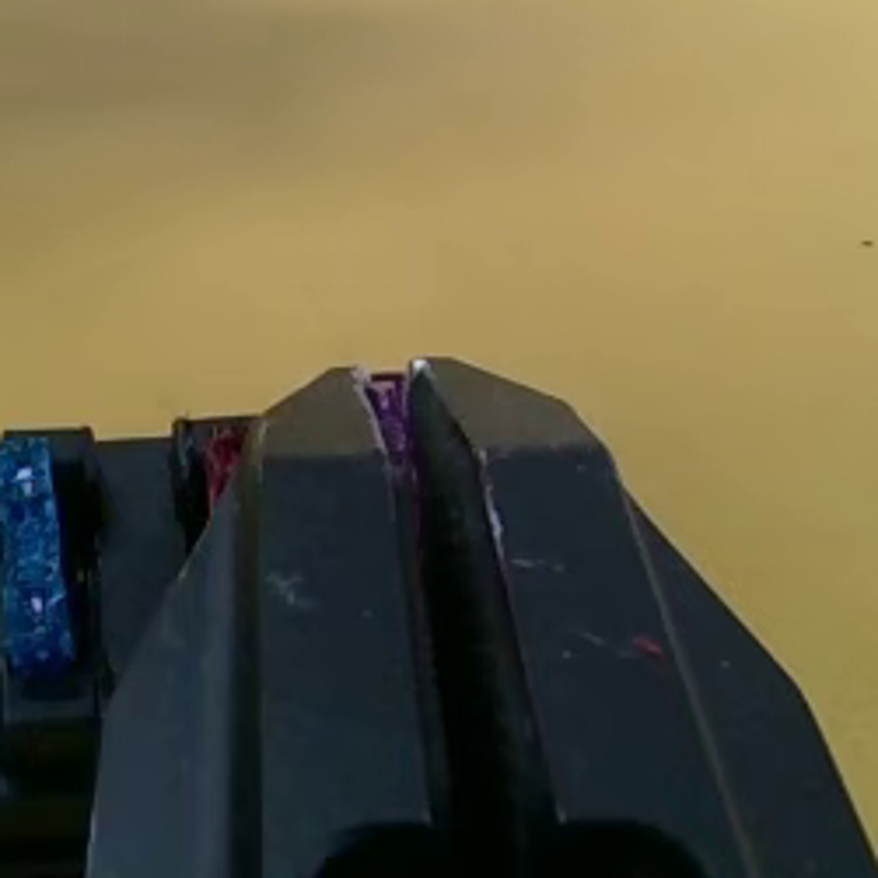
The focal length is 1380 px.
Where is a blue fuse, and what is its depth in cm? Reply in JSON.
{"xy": [33, 575], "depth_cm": 11.0}
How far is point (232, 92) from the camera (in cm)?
21.4
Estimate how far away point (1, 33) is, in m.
0.230
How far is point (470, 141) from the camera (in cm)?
20.2
